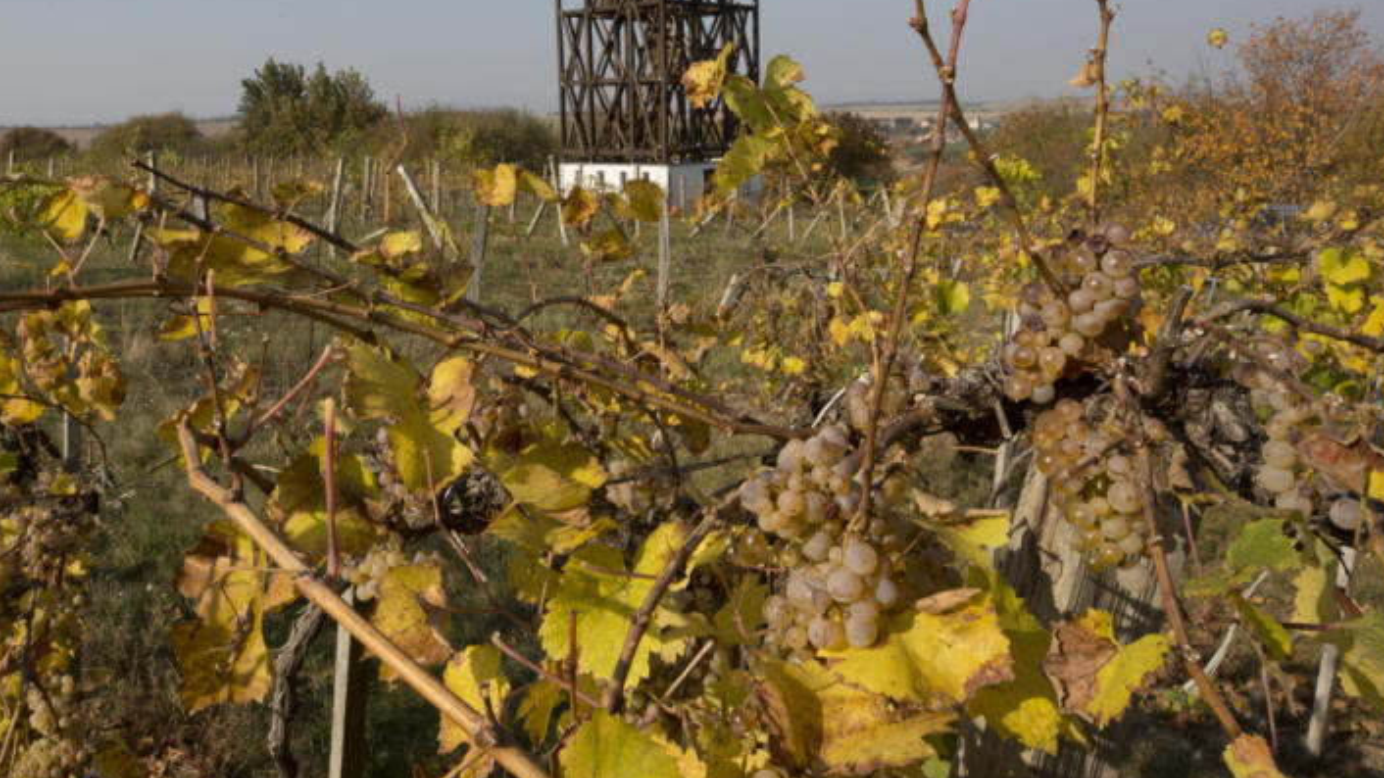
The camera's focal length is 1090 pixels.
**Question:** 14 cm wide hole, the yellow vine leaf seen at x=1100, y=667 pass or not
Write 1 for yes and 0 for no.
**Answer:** 1

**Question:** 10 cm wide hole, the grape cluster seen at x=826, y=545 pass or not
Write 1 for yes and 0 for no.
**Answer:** 1

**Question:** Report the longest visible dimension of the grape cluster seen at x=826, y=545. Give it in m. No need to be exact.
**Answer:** Roughly 0.13 m at its longest.

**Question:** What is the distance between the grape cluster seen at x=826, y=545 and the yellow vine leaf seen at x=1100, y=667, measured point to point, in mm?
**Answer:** Best guess: 193 mm.

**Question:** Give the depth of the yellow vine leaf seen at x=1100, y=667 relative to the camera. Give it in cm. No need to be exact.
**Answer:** That's 70 cm.

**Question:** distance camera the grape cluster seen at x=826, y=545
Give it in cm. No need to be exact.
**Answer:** Somewhere near 69 cm.

